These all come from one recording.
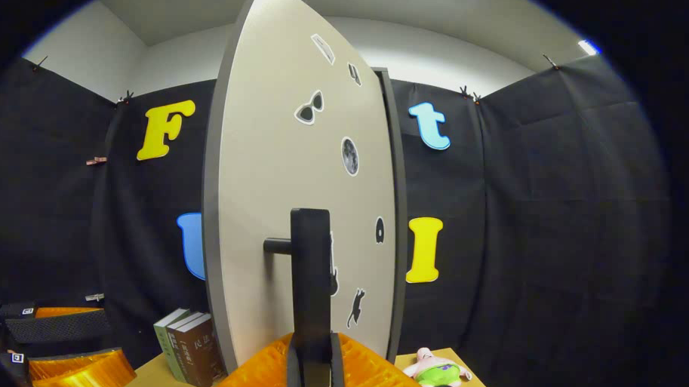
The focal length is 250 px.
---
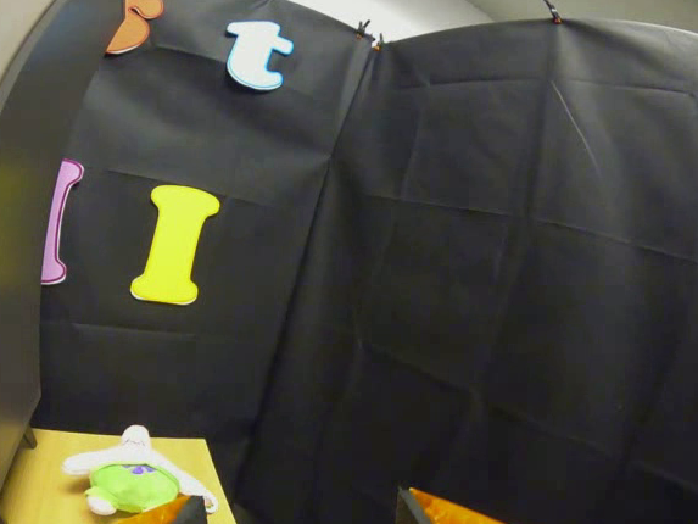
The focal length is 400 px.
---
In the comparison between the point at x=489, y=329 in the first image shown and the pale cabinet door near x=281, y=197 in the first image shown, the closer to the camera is the pale cabinet door near x=281, y=197 in the first image shown.
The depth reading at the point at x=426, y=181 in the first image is 947 mm.
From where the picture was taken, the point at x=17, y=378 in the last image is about 354 mm away.
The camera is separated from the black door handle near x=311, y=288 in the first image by 110 mm.
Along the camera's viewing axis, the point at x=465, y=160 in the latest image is 774 mm out.
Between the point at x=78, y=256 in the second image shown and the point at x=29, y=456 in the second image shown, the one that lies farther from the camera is the point at x=78, y=256 in the second image shown.
